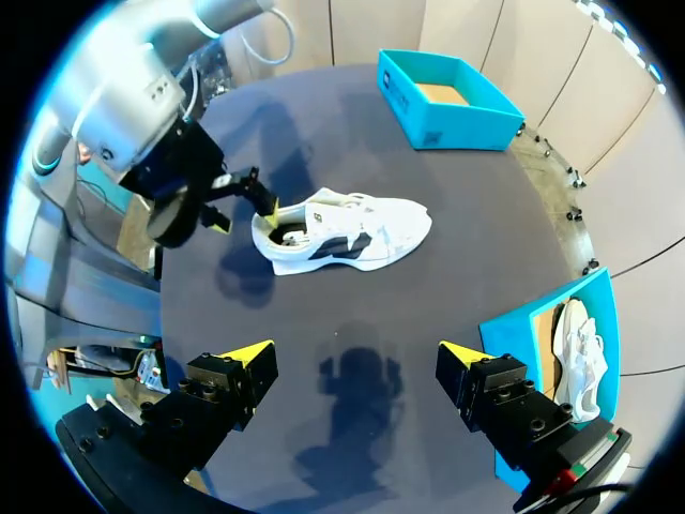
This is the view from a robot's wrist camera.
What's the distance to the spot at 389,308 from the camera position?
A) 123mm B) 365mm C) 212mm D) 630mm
B) 365mm
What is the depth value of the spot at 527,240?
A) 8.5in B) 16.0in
B) 16.0in
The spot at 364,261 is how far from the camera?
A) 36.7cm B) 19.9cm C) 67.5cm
A) 36.7cm
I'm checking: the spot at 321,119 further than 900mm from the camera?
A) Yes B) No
B) No
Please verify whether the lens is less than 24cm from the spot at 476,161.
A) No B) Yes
A) No
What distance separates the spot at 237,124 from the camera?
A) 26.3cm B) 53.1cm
B) 53.1cm
